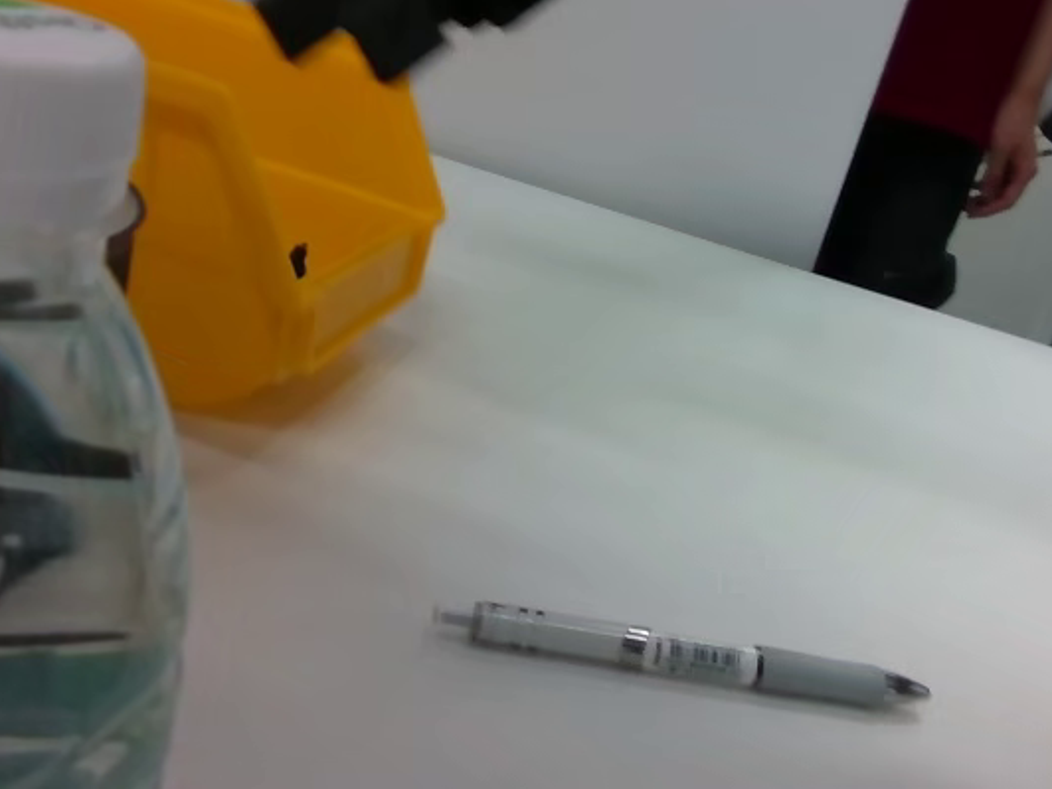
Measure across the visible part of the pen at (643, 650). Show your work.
True size ≈ 14.9 cm
Edges: (437, 617), (929, 697)
Size in pixels = √((929 − 437)² + (697 − 617)²) = 498 px
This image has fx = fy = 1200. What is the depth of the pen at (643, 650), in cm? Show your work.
Depth = focal length × true size ÷ size in pixels = 1200 × 14.9 ÷ 498 = 35.9 cm
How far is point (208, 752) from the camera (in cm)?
28.2
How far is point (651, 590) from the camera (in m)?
0.390
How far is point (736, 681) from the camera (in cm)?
35.1
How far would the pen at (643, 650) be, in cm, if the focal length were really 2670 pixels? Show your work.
Depth = focal length × true size ÷ size in pixels = 2670 × 14.9 ÷ 498 = 79.9 cm
